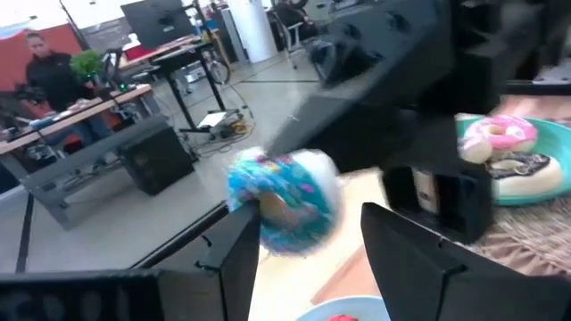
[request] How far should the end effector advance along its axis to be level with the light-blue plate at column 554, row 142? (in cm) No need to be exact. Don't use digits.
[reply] twenty-seven centimetres
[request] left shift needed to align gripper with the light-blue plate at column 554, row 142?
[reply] no
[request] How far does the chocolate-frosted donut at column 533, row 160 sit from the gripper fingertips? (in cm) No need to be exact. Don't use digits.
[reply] thirty-four centimetres
